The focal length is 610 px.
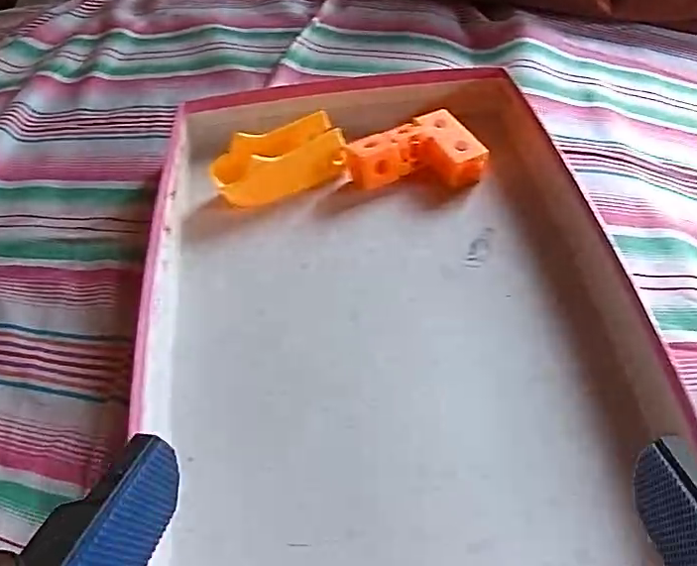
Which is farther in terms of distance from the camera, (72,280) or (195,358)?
(72,280)

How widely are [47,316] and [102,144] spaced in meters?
0.135

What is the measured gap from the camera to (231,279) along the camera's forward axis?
0.893 feet

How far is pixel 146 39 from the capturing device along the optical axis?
0.449 m

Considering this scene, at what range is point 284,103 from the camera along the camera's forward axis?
32.7cm

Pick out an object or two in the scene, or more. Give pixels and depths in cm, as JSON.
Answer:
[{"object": "pink-rimmed tray", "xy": [152, 269], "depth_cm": 24.0}, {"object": "orange cube block", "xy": [419, 161], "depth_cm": 30.0}]

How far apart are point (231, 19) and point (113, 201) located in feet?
0.691

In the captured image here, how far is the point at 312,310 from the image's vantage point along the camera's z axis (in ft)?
0.846

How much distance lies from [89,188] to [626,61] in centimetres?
37.4

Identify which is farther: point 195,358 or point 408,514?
point 195,358

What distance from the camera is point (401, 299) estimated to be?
258mm

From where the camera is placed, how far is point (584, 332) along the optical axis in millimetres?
240

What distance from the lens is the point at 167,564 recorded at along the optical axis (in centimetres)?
18.9

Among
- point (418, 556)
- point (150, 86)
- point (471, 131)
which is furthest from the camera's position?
point (150, 86)

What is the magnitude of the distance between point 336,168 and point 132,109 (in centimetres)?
16.8

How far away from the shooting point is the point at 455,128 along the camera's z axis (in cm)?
30.0

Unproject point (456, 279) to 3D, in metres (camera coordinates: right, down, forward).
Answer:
(0.047, -0.002, 0.263)

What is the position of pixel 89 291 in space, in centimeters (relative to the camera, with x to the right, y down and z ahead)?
(-12.7, 0.5, 28.0)
